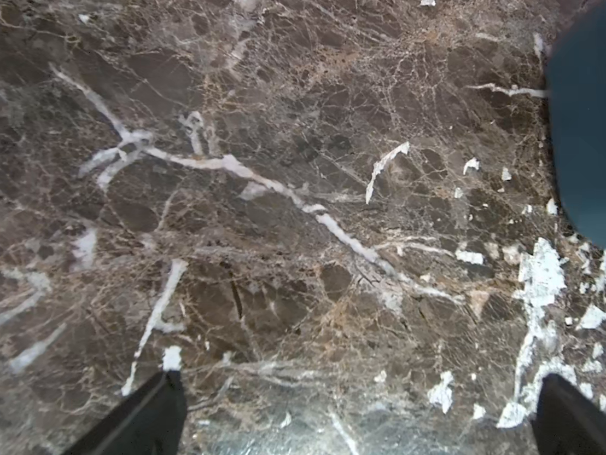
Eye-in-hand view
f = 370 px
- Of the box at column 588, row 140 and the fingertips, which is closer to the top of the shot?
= the box at column 588, row 140
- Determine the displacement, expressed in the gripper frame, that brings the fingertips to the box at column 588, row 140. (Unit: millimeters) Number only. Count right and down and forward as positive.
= (130, -15, 131)
